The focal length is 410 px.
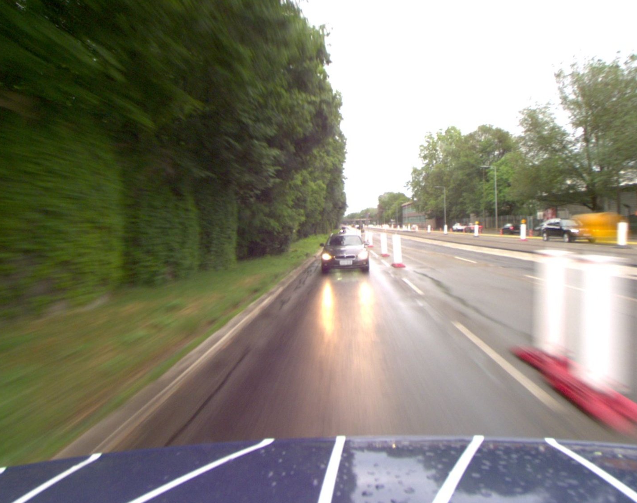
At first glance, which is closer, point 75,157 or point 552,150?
point 75,157

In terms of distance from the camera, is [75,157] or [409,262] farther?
[409,262]

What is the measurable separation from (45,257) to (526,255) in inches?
794

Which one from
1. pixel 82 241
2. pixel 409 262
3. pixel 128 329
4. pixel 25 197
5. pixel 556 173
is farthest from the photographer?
pixel 556 173

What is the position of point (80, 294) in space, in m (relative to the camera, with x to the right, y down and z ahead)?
(-4.66, 0.83, 8.42)

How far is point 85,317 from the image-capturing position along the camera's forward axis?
8.43 meters

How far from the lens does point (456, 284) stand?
12234 mm

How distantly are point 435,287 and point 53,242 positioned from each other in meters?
9.27

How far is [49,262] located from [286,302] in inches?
185

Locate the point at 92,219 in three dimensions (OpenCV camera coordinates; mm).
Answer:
(-4510, -659, 8524)

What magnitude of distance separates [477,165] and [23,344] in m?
80.3

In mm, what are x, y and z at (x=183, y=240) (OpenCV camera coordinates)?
(-4161, -349, 13107)

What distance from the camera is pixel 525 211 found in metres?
60.5

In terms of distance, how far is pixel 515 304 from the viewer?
870 cm

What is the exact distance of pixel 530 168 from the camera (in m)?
42.6

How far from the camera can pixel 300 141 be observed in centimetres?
1963

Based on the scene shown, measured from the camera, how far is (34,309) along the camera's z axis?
744 cm

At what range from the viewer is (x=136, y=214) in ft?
38.3

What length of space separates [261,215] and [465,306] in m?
14.2

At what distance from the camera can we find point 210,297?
9.04 m

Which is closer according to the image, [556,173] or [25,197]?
[25,197]

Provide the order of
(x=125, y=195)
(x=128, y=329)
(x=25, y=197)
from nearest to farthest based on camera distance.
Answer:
(x=128, y=329) → (x=25, y=197) → (x=125, y=195)

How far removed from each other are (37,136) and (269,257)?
15786mm
